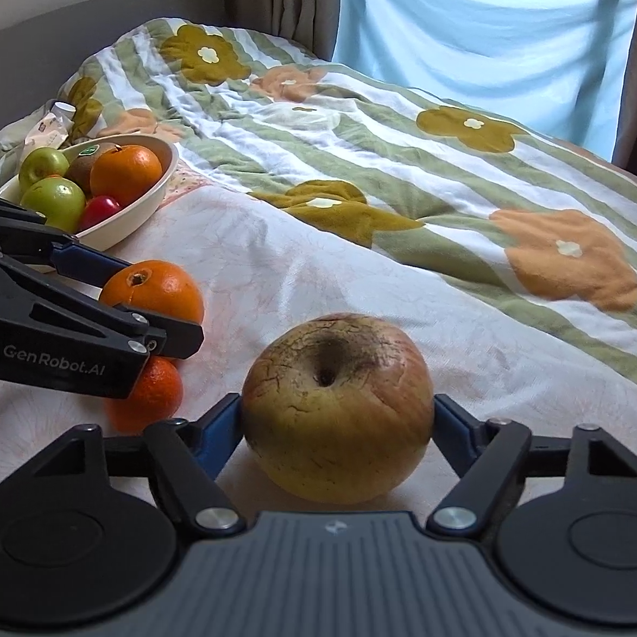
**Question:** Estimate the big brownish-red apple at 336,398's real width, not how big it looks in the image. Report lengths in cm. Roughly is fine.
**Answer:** About 6 cm.

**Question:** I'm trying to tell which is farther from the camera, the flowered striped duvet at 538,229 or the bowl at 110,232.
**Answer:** The flowered striped duvet.

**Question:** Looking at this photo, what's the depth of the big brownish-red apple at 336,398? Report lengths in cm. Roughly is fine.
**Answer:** About 11 cm.

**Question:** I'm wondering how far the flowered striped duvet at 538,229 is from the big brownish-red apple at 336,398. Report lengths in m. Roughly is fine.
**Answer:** About 0.64 m.

